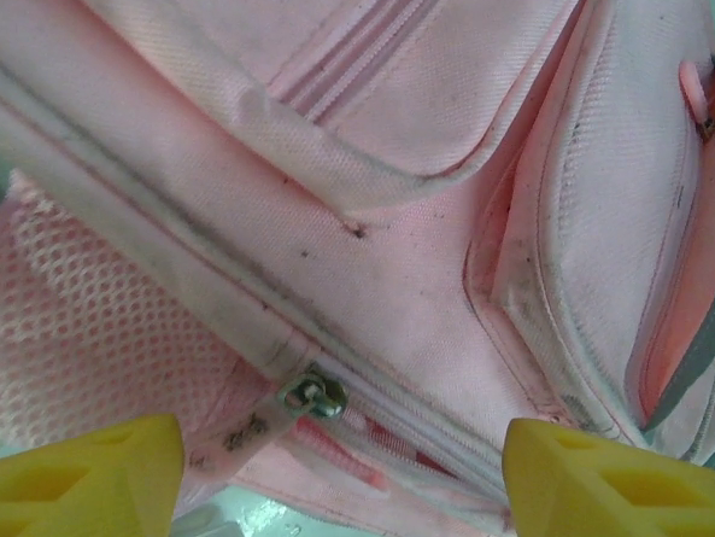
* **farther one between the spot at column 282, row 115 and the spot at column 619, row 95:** The spot at column 619, row 95
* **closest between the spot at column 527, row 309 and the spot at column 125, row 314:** The spot at column 125, row 314
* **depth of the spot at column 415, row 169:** 0.104 m
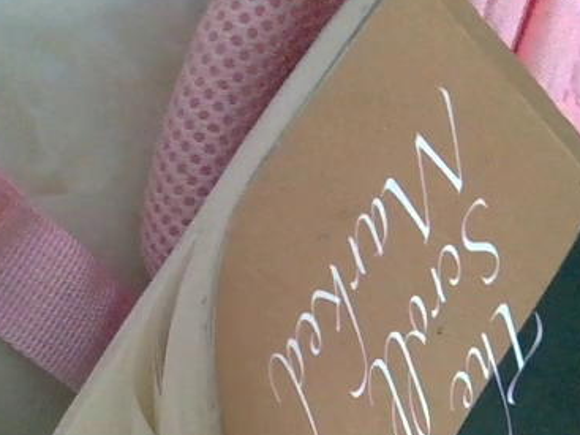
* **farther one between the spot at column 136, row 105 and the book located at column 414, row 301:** The spot at column 136, row 105
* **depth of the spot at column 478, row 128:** 0.122 m
